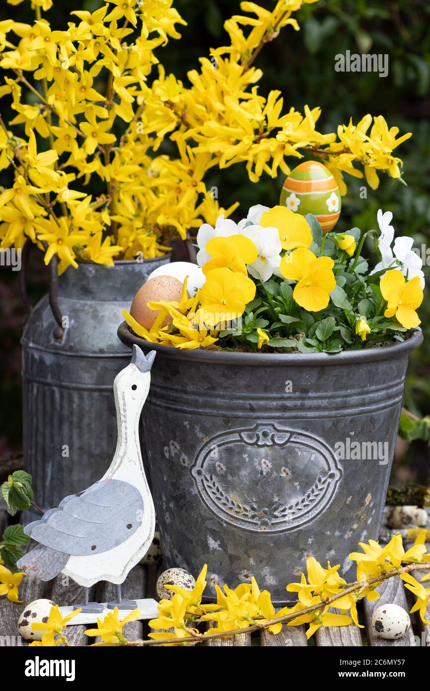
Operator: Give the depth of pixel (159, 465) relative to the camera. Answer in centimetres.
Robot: 108.2
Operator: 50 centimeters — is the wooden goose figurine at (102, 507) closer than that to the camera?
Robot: no
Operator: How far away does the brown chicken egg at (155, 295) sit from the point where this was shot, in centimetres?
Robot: 107.4
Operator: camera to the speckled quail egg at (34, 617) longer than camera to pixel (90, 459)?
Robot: no
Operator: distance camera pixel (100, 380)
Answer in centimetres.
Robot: 117.7
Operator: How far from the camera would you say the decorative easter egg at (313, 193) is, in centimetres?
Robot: 110.2
